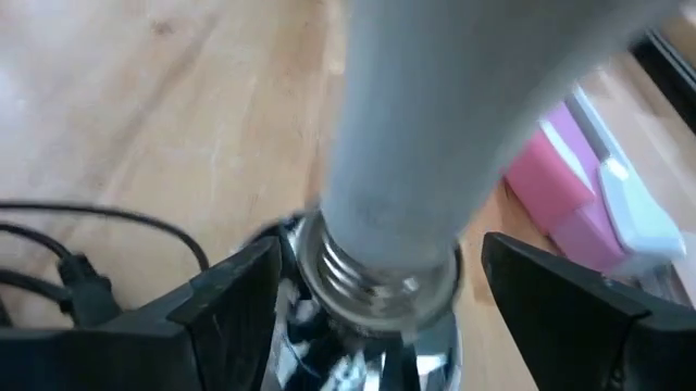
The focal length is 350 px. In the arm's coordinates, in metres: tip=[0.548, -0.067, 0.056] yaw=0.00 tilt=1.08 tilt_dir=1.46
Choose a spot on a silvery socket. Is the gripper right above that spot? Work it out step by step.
Silvery socket: pixel (374, 288)
Going straight down, the gripper lands at: (345, 319)
Gap right in the picture ≈ -0.002 m
Gap up in the picture ≈ -0.011 m (as if seen from straight overhead; perspective puts the point's pixel above the landing spot)
Picture right, in the arm's axes = (cos(yaw), sin(yaw)) = (cos(0.00), sin(0.00)) = (1.000, 0.000)
Picture up, in the arm's axes = (-sin(yaw), cos(yaw)) = (0.000, 1.000)
Move = gap right * picture right + gap up * picture up = -0.002 * (1.000, 0.000) + (-0.011) * (0.000, 1.000) = (-0.002, -0.011) m
Target = tip + move = (0.548, -0.067) + (-0.002, -0.011) = (0.546, -0.078) m
Length of the move = sqrt((-0.002)^2 + (-0.011)^2) = 0.011 m
Lined up (within 0.02 m)? 0.011 < 0.02, so yes
